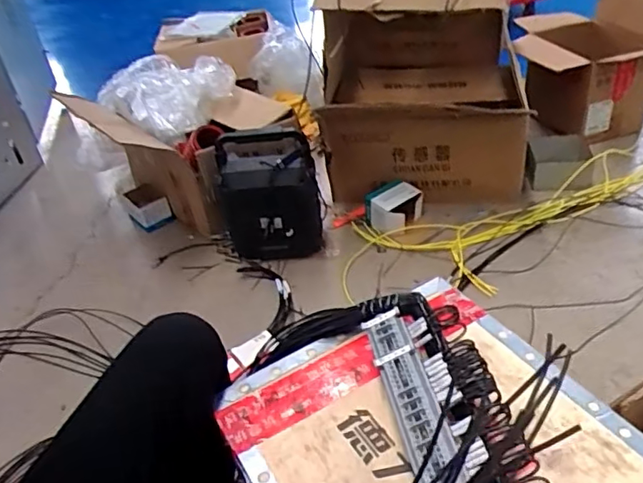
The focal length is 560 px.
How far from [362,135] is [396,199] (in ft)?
0.628

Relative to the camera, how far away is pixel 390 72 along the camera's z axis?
66.18 inches

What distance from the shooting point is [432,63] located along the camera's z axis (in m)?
1.645

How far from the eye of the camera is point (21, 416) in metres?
1.228

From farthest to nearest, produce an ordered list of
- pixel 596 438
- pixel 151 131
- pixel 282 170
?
pixel 151 131 → pixel 282 170 → pixel 596 438

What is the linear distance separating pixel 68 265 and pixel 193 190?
1.297ft

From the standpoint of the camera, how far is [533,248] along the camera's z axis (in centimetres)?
138.7

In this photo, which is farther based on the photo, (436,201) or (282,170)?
(436,201)

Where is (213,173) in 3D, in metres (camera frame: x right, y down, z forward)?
(-0.268, -0.167, 1.394)

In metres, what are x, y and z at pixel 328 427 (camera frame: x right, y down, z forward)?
(0.007, 0.189, 0.571)

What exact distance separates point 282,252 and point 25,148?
1.186 m

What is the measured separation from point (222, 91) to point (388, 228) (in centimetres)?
62.3

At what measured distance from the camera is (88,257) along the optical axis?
5.239 feet

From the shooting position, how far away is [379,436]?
555 millimetres

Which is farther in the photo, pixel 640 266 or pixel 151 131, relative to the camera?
pixel 151 131

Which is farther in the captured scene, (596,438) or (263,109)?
(263,109)

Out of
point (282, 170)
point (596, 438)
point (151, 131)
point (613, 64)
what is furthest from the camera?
point (613, 64)

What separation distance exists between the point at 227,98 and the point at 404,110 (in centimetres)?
54.1

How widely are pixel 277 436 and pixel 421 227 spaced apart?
99.3 centimetres

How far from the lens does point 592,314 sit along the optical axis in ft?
3.963

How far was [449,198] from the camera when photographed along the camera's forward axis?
1.559 m

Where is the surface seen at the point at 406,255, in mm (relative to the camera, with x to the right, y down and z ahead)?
(213, 35, 1419)

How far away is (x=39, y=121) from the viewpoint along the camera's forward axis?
2.294 m
